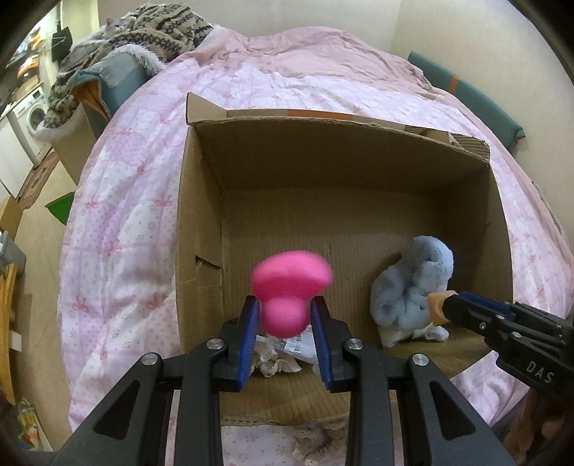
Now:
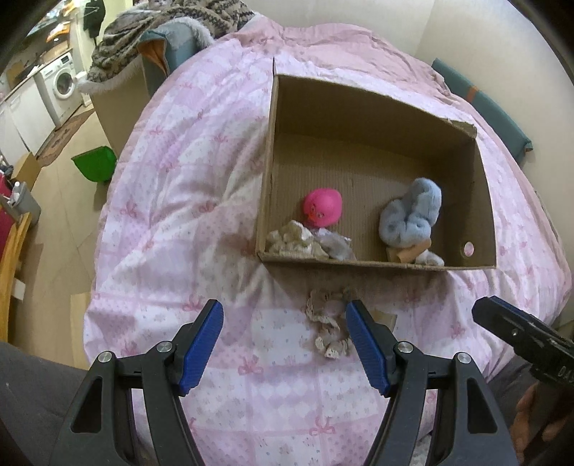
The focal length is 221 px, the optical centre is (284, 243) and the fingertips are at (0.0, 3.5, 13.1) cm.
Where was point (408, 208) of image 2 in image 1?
[407, 279]
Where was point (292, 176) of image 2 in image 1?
[249, 254]
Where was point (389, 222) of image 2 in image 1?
[382, 300]
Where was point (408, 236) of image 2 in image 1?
[409, 322]
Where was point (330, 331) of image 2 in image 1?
[309, 441]
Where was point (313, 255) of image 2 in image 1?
[280, 371]
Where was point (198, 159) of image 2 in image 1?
[138, 237]
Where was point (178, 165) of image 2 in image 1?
[118, 247]
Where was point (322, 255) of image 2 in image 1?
[292, 372]
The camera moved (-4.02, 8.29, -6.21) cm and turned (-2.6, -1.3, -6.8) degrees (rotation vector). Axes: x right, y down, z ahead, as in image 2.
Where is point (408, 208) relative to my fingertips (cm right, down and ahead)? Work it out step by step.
In image 1: (407, 279)
Lens distortion: too large to triangulate
Estimated depth: about 24.1 cm
Right of the camera: about 15.3 cm
Down from the camera: about -4.4 cm
Offset = (right, down, depth) - fingertips = (15.3, -4.4, 24.1) - (0.0, 3.5, 13.1) = (15.3, -7.9, 11.0) cm
Between the fingers? no
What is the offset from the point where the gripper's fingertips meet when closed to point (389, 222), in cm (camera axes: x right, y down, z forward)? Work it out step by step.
In image 1: (382, 300)
Lens distortion: too large to triangulate
Estimated depth: about 25.1 cm
Right of the camera: about 12.9 cm
Down from the camera: about -2.7 cm
Offset = (right, down, depth) - fingertips = (12.9, -2.7, 25.1) - (0.0, 3.5, 13.1) = (12.9, -6.2, 12.0) cm
Between the fingers? no
